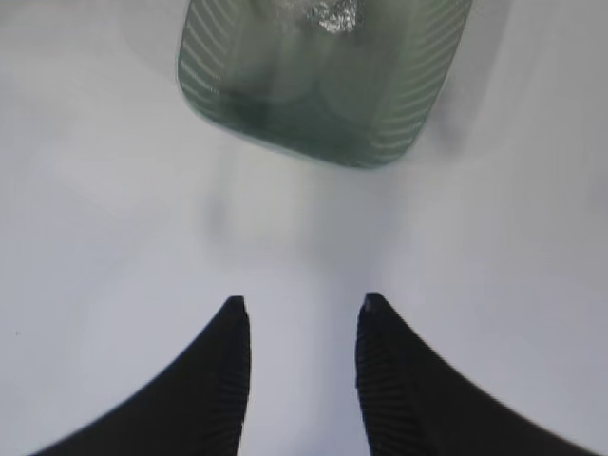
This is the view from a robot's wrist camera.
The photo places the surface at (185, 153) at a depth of 13.8 inches.
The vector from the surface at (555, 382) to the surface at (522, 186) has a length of 6.1 inches.
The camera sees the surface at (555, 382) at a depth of 14.4 inches.
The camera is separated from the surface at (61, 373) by 13.6 inches.
